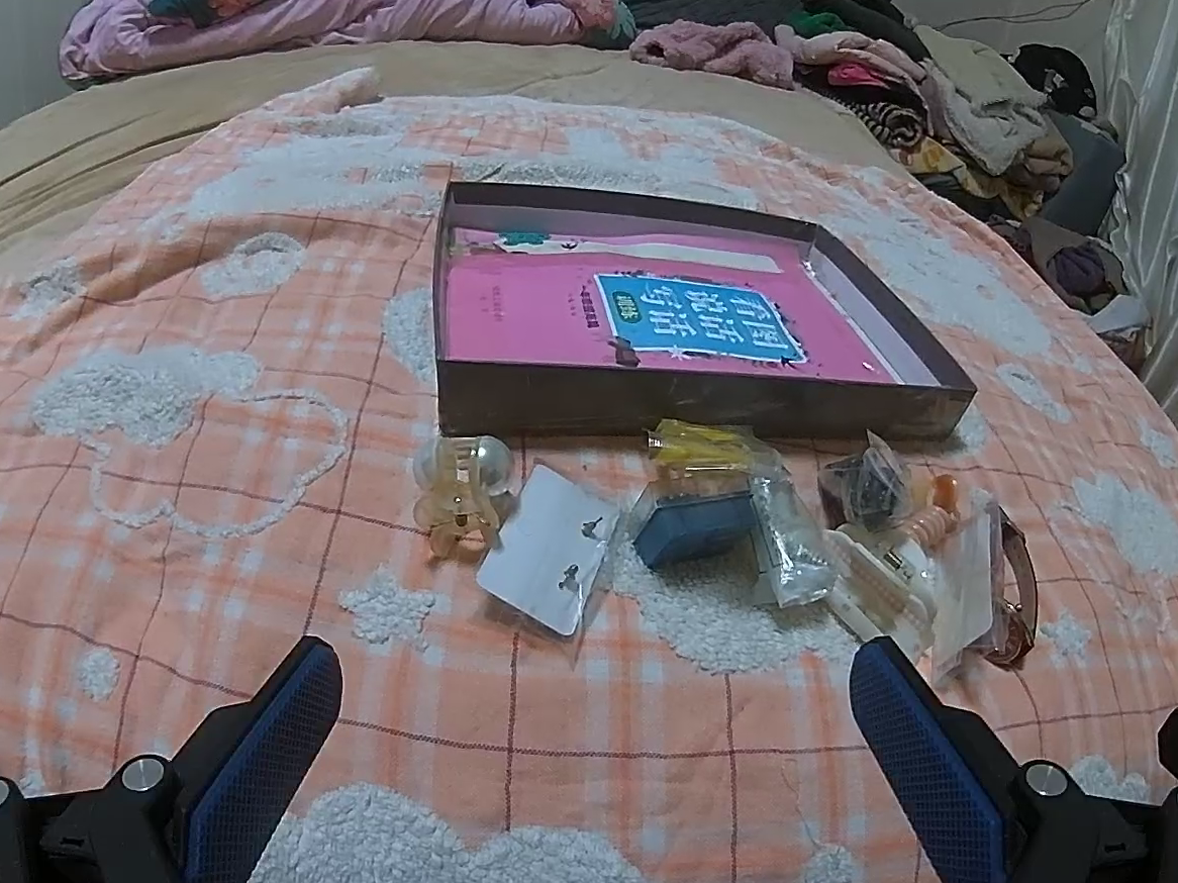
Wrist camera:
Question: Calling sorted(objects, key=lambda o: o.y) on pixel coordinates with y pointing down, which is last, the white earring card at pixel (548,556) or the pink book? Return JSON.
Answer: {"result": "the white earring card"}

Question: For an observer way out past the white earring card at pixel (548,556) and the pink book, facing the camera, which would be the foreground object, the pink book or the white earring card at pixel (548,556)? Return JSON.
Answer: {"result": "the pink book"}

